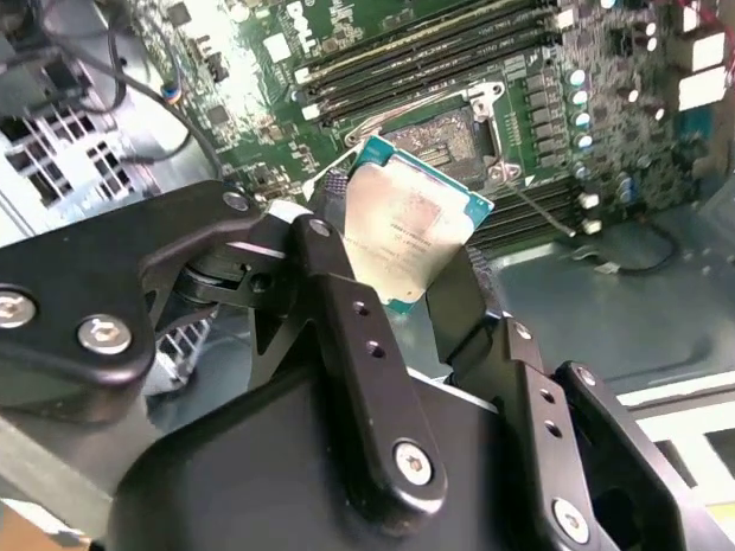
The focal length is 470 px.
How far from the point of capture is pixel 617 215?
0.329 meters

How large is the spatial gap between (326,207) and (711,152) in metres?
0.274

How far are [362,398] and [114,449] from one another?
1.28 inches

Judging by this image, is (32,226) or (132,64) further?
(132,64)

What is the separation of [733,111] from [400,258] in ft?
0.765

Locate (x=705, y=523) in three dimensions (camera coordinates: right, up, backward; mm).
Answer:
(61, -44, -85)

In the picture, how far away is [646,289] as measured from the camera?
0.277m

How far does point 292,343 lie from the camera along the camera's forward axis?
9.2cm

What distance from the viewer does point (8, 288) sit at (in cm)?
5.9

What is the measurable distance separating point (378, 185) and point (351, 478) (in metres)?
0.095

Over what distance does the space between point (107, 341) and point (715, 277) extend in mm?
306

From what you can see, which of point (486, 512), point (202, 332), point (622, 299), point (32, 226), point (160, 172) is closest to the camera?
point (486, 512)

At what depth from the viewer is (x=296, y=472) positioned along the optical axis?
60 mm

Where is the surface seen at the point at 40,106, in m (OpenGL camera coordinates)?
(-0.157, 0.082, -0.221)

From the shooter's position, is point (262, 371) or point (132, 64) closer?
point (262, 371)

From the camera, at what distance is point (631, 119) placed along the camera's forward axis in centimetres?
29.2

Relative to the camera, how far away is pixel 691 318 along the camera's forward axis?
0.807 ft

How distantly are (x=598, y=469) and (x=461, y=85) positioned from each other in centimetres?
23.9

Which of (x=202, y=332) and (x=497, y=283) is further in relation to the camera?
(x=202, y=332)

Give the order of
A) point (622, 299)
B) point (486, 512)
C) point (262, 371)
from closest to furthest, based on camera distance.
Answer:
point (486, 512), point (262, 371), point (622, 299)

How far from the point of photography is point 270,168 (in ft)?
1.036

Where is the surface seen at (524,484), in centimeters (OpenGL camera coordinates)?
(2.4, -3.2, -7.2)

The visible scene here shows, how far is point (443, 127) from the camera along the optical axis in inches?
11.60
